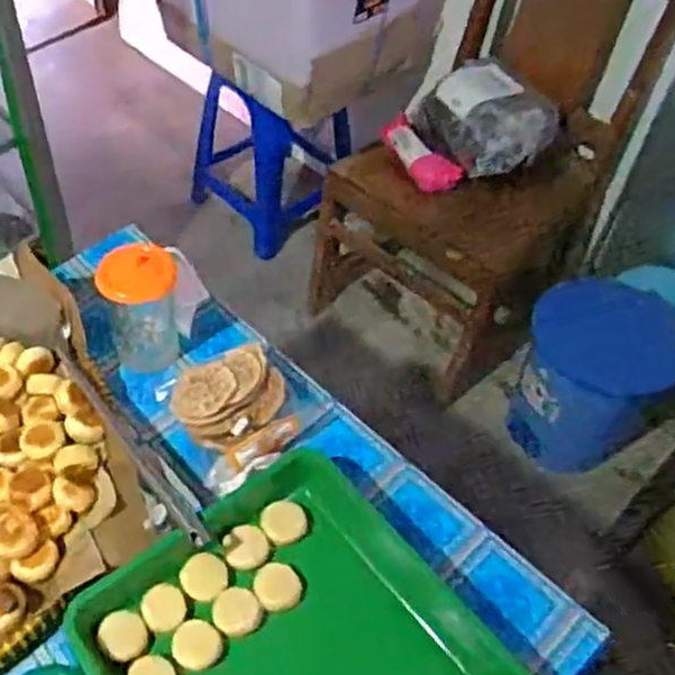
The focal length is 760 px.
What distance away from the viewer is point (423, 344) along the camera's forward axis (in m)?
1.808

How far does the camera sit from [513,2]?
1.636 meters

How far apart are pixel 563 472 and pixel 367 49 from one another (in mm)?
939

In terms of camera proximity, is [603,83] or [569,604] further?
[603,83]

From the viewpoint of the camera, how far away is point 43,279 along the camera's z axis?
766 millimetres

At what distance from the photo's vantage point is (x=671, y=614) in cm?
152.4

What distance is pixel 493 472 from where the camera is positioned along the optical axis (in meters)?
1.743

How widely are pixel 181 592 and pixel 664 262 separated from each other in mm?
1408

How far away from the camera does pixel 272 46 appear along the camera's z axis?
1563 mm

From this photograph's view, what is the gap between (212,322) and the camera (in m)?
0.838

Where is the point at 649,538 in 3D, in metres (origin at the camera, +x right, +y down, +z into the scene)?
(0.564, 0.370, 1.493)

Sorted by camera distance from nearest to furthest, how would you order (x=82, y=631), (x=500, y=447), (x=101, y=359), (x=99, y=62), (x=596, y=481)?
(x=82, y=631) < (x=101, y=359) < (x=596, y=481) < (x=500, y=447) < (x=99, y=62)

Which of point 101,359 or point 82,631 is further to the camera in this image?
point 101,359

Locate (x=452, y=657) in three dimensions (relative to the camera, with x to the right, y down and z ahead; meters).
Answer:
(0.089, 0.257, 0.629)

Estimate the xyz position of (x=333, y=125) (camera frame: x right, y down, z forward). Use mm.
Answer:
(-17, -485, 1750)

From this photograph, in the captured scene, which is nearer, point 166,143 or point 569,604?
point 569,604

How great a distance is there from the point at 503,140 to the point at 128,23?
5.287ft

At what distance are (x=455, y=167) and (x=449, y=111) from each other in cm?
10.2

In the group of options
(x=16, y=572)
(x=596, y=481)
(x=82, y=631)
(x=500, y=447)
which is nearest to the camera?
(x=82, y=631)

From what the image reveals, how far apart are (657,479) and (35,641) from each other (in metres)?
1.158

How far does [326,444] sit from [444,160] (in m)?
0.832

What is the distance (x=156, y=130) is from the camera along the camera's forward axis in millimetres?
2488

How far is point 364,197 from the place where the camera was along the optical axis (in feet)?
5.677
